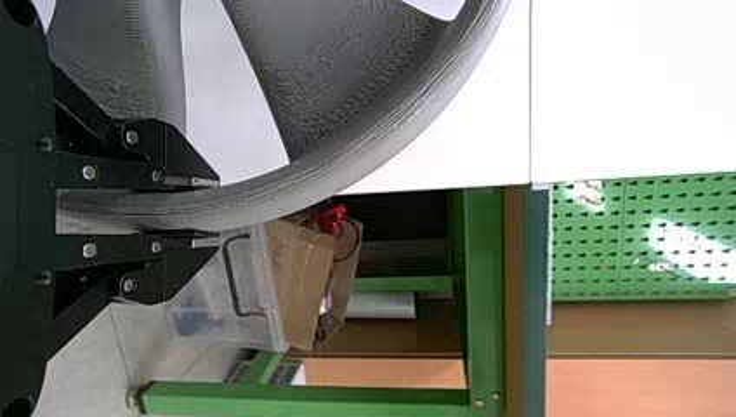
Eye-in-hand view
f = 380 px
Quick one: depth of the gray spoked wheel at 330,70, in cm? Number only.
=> 14.7
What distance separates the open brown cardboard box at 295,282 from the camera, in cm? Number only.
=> 88.4
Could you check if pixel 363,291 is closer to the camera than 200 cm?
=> Yes.
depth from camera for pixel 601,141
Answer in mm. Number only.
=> 423
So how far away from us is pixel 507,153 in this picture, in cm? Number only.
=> 44.0
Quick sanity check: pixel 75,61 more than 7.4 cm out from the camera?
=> Yes.
